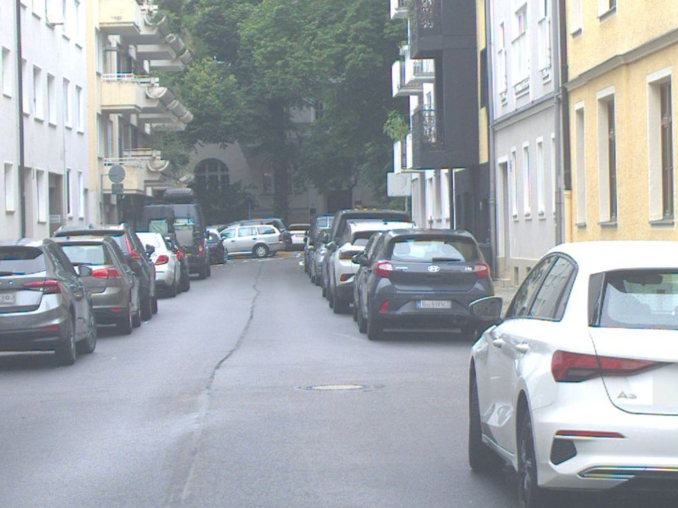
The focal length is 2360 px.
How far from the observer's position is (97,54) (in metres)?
75.0

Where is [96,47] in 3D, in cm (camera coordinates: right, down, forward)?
(-764, -647, 7444)

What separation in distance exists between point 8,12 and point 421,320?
25.5 meters

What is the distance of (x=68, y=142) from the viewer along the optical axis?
6620cm

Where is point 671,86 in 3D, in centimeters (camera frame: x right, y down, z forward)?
(471, -236, 3365)

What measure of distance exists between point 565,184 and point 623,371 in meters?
35.6

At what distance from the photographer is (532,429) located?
12.1 metres

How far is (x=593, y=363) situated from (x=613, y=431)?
1.13 ft

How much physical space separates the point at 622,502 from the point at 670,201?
909 inches

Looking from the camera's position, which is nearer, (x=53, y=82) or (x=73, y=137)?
(x=53, y=82)

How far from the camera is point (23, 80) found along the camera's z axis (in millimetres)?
57181

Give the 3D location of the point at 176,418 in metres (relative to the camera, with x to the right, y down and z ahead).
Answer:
(-1.24, 1.24, 17.95)

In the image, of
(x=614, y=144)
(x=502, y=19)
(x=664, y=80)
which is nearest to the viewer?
(x=664, y=80)

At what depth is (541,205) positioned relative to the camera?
166 feet

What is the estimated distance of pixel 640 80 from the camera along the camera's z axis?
117 ft

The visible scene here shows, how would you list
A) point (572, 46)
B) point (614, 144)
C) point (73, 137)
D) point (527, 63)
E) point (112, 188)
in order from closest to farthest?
1. point (614, 144)
2. point (572, 46)
3. point (527, 63)
4. point (73, 137)
5. point (112, 188)

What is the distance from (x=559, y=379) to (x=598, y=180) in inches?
1200

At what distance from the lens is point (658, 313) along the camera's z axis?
11.1 m

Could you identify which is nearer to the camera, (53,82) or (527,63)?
(527,63)

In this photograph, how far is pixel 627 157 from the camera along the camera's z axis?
125ft

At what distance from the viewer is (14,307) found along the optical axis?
85.7 ft

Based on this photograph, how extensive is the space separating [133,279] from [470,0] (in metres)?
26.7

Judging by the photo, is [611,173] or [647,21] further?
[611,173]
